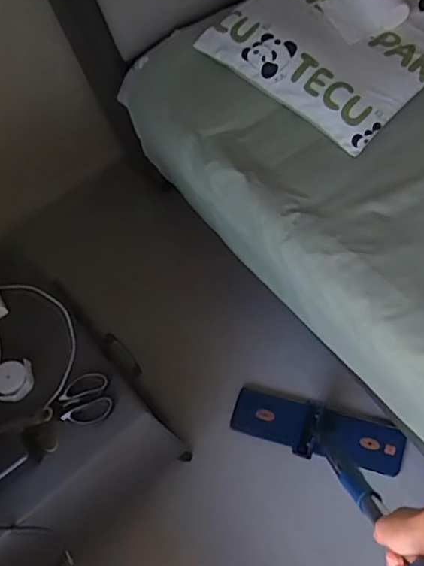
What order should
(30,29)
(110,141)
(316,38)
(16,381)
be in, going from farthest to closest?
1. (110,141)
2. (30,29)
3. (316,38)
4. (16,381)

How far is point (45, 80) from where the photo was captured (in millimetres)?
1353

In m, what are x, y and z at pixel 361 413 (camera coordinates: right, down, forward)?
(0.368, 0.317, 1.275)

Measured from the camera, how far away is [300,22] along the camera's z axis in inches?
41.14

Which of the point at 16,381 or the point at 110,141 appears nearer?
the point at 16,381

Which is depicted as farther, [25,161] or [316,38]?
[25,161]

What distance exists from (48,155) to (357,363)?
99.9cm

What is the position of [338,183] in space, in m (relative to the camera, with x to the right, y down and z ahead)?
(0.240, -0.188, 0.990)

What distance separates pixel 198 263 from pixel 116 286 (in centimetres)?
28.1

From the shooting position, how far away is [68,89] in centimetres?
136.7

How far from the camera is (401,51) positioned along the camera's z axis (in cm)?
103.5

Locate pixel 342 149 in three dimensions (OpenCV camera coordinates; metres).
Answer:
(0.254, -0.259, 1.018)

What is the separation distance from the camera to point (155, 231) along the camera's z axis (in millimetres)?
1592

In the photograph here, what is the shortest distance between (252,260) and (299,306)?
0.465ft

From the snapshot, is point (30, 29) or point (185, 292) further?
point (185, 292)

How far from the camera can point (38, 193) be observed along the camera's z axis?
156.3 centimetres

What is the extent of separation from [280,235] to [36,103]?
30.97 inches

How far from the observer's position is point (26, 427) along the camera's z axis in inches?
35.58

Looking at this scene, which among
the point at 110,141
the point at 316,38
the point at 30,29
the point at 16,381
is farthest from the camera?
the point at 110,141

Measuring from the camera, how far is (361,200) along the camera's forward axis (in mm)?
973

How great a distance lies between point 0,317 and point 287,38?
0.750 metres

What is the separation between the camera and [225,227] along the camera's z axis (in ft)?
3.697

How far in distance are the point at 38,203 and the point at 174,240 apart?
0.391m
